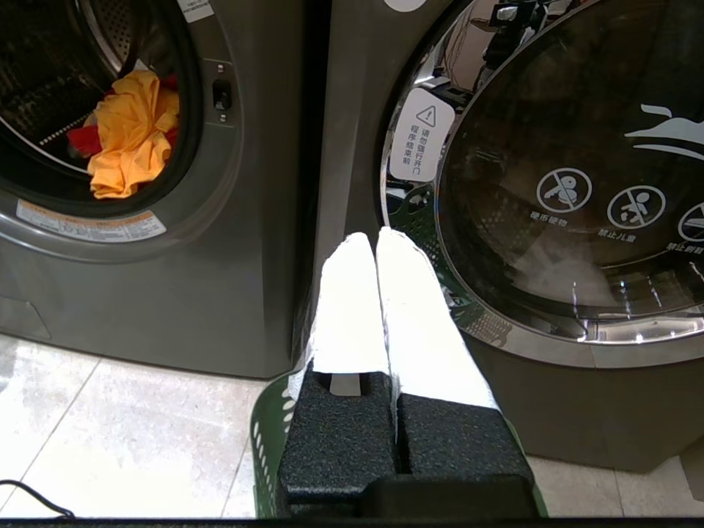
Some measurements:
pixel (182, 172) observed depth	639 mm
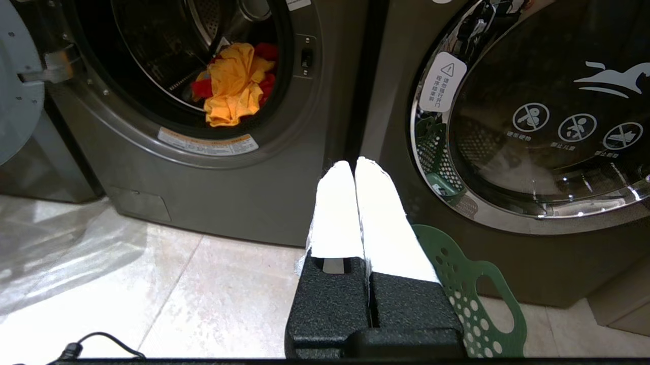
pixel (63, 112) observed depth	747 mm
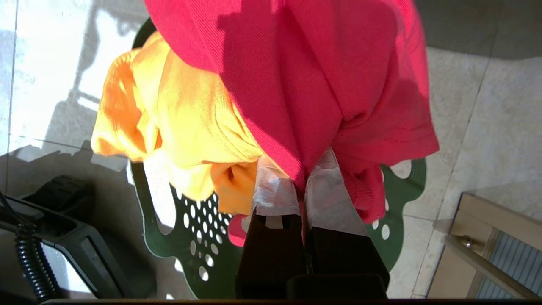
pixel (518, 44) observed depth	596 mm
